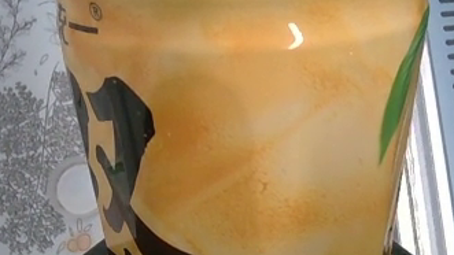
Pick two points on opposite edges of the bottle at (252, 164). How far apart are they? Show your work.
Actual size ≈ 4.9 cm
Edge pixels: (89, 164), (401, 164)
Size in pixels = 401 - 89 = 312 px
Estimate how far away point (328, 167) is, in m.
0.073
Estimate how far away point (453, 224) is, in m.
0.370
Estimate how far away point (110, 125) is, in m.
0.075
